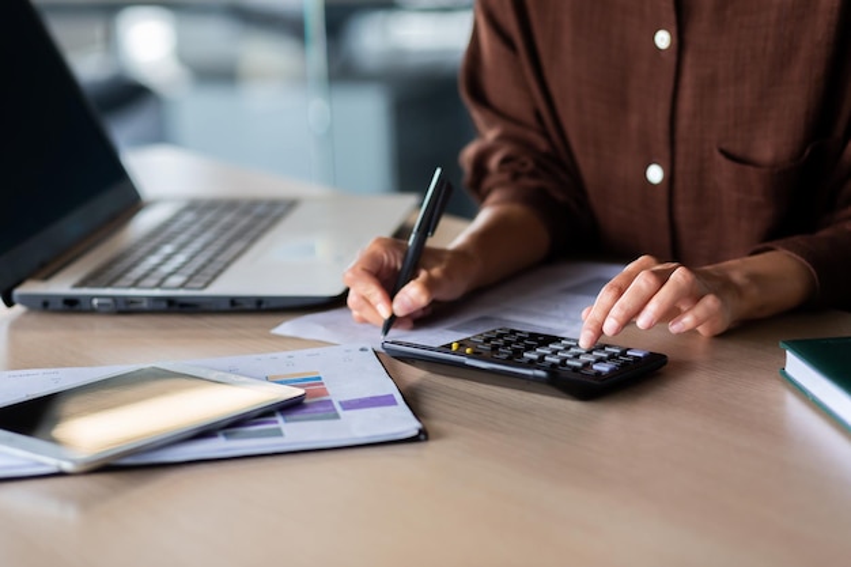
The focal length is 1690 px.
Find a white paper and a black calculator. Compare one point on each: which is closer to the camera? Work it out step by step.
White paper: at (481, 312), depth ≈ 118.8 cm
Black calculator: at (540, 361), depth ≈ 103.1 cm
Depths: 103.1 < 118.8
Closer to the camera: black calculator
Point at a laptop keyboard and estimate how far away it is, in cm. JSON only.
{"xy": [189, 246], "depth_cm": 132.0}
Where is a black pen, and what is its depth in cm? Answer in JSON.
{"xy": [420, 234], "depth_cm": 116.5}
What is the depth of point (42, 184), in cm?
130.4
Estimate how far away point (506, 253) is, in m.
1.267
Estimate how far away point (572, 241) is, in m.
1.386
